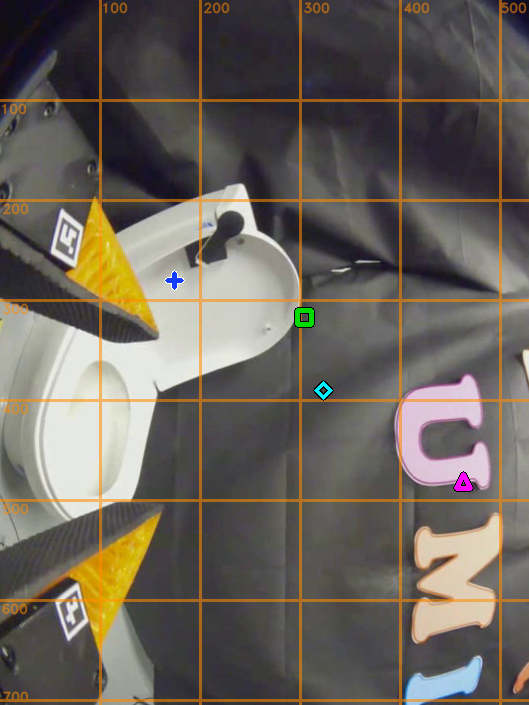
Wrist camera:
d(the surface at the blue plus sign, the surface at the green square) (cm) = 46.0
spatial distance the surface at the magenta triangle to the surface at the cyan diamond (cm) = 48.3
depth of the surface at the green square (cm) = 93.3
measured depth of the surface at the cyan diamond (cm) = 84.4
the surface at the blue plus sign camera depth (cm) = 61.1
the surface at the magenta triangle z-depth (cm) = 62.7
